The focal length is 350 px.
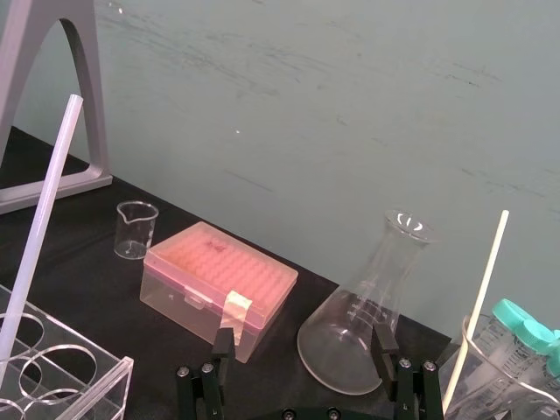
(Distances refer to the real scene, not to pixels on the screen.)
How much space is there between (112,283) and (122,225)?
0.055 metres

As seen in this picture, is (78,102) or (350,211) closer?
(78,102)

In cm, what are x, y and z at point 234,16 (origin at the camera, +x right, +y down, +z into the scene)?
(-8.9, -36.5, 62.6)

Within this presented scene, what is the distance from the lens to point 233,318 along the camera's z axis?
0.268m

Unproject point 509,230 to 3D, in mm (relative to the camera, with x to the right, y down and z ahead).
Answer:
(390, 26, 589)

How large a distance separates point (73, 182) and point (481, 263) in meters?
0.662

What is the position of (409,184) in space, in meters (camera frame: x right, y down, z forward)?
(0.227, -0.057, 0.621)

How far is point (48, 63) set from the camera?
783 millimetres

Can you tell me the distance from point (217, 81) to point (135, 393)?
587 millimetres

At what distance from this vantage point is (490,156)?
56.5cm

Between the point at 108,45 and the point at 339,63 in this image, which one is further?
the point at 108,45

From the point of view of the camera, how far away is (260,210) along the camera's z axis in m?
0.737

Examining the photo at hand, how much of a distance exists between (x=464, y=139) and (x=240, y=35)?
1.439 ft

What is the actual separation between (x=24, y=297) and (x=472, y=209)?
2.063ft

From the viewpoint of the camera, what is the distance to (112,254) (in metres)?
0.351

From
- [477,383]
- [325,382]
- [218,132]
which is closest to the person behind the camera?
[477,383]

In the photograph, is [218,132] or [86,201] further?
[218,132]

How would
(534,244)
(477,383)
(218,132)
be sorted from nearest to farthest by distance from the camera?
(477,383) → (534,244) → (218,132)

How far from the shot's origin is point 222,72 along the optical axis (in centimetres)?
66.7

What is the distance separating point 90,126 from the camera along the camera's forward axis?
415 mm

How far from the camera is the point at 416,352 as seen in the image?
1.222 ft

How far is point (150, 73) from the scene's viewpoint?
0.718 meters

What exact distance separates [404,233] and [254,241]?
0.541 meters
